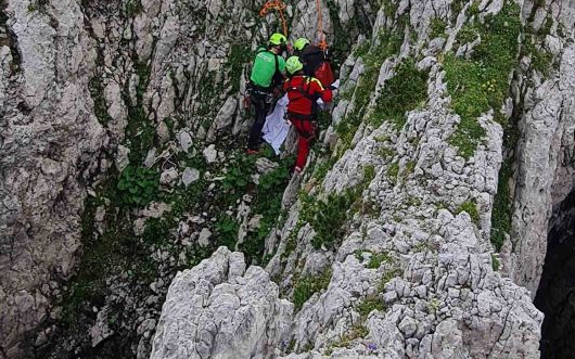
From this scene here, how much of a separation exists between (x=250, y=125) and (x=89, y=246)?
6.40m

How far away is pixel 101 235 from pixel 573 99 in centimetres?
1419

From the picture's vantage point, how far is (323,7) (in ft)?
63.7

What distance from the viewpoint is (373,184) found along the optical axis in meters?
13.0

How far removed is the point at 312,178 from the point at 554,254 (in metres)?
11.5

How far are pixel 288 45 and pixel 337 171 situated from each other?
21.3 feet

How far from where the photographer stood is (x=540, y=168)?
46.3 ft

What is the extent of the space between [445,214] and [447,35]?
5350 mm

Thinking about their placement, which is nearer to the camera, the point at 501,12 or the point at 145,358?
the point at 501,12

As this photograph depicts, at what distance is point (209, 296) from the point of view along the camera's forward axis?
9.90m

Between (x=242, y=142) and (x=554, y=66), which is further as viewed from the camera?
(x=242, y=142)

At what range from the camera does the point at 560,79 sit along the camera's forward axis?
14.7m

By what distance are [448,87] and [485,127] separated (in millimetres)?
1293

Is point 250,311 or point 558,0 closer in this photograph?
point 250,311

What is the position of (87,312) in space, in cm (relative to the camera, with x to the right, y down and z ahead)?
(-624, 414, 1922)

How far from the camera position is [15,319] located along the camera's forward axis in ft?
60.2

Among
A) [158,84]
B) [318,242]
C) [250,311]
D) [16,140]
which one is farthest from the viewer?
[158,84]

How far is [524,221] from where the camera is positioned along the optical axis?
14.0 metres

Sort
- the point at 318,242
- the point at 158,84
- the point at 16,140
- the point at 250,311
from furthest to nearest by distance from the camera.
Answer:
the point at 158,84, the point at 16,140, the point at 318,242, the point at 250,311

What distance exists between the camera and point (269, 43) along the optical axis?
18.2 metres

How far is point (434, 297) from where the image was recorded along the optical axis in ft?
34.9

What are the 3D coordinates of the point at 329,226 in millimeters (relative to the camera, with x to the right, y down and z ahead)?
(916, 1016, 13541)

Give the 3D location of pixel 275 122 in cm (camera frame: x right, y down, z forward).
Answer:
(-39, -182, 1922)
